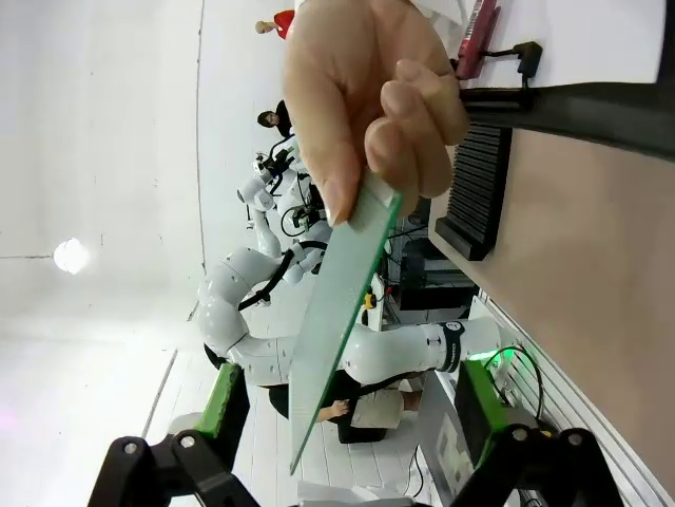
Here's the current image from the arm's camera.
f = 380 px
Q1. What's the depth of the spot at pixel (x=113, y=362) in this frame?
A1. 3.64 meters.

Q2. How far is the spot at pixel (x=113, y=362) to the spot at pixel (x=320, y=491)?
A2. 3.56 meters.

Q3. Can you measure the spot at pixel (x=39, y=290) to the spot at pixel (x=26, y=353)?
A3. 1.71 meters.

